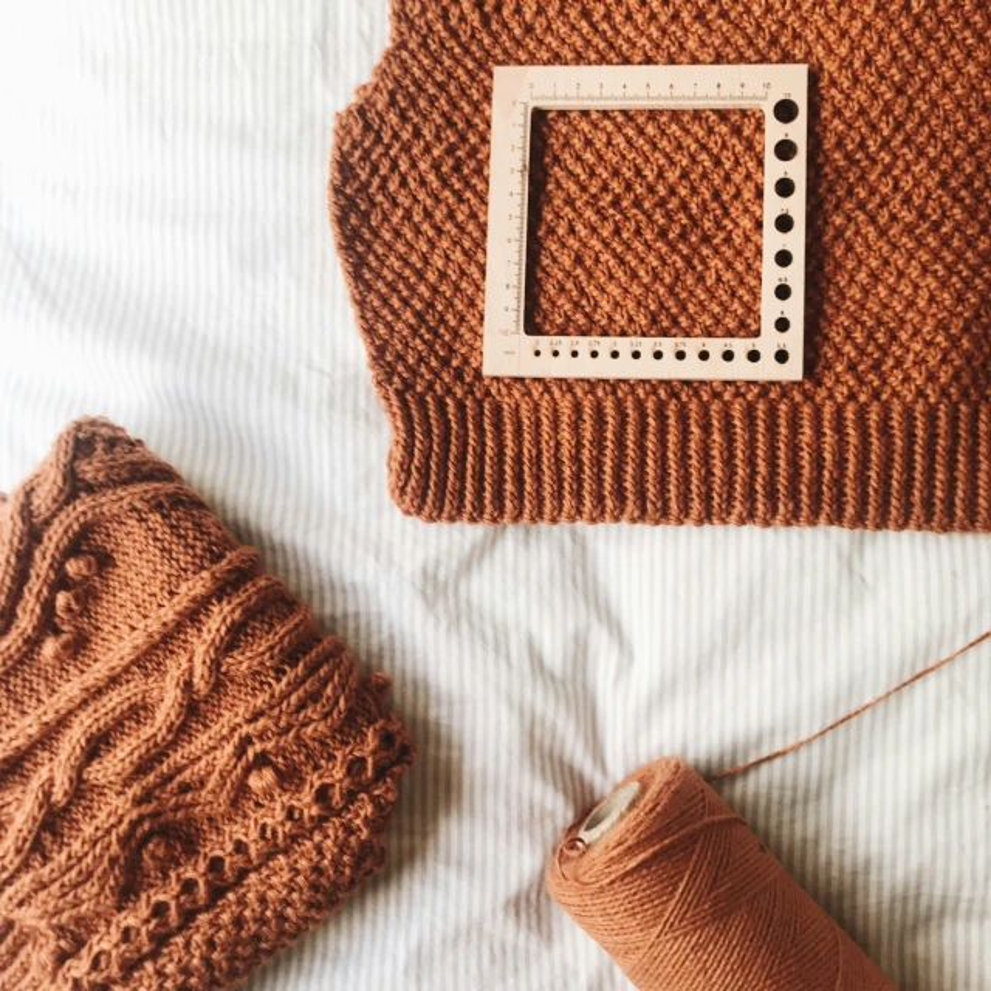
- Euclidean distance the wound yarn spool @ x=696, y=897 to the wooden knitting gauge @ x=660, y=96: 13 inches
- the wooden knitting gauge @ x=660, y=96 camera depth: 25 inches
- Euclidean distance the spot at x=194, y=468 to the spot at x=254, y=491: 1 inch
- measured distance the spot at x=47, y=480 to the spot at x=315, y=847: 7 inches
